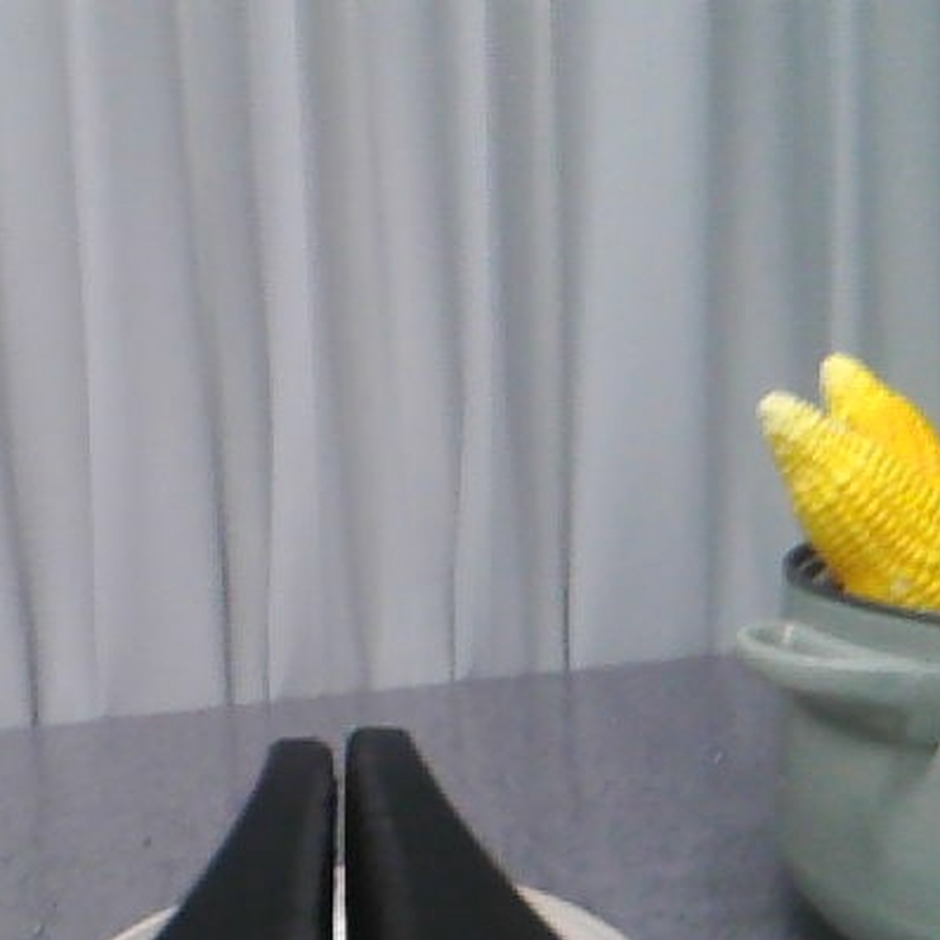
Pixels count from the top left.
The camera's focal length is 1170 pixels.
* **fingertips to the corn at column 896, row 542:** 333 millimeters
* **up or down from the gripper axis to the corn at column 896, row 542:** down
